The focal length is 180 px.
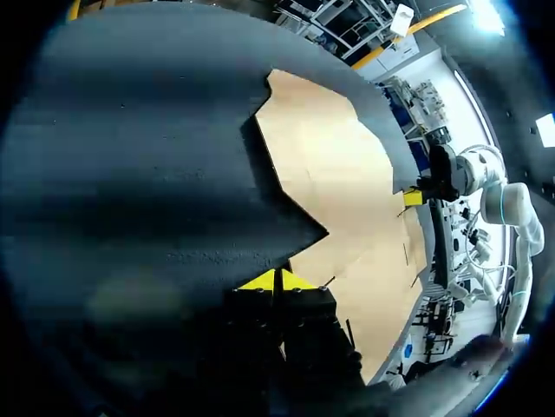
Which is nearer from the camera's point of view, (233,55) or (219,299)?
(219,299)

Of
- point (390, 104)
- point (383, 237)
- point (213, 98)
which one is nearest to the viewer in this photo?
point (213, 98)

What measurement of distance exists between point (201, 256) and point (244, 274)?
27 millimetres

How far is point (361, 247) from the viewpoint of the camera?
16.8cm

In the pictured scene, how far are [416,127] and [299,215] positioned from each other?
452.4cm

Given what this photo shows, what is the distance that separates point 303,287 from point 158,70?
18.6cm

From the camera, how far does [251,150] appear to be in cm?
12.6

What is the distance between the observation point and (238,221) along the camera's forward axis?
10.6 centimetres

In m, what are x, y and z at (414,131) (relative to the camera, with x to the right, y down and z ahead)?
(3.105, -1.649, 3.093)

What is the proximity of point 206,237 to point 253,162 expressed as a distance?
60mm

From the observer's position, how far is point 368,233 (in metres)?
0.184

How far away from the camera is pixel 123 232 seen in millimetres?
67

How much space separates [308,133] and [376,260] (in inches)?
6.19

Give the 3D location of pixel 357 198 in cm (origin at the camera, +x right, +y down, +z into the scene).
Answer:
(8.5, -0.6, 18.5)

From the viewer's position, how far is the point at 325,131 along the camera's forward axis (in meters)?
0.185

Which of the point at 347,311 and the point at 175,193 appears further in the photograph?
the point at 347,311

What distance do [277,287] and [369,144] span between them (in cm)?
25.8

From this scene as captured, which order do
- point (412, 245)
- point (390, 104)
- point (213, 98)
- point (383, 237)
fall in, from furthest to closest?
point (390, 104) → point (412, 245) → point (383, 237) → point (213, 98)

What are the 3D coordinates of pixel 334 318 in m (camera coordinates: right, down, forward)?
(0.024, 0.051, 0.067)

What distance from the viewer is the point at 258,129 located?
0.129 m

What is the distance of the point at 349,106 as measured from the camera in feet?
0.862

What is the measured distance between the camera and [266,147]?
12.7 cm

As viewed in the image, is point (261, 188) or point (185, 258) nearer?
point (185, 258)
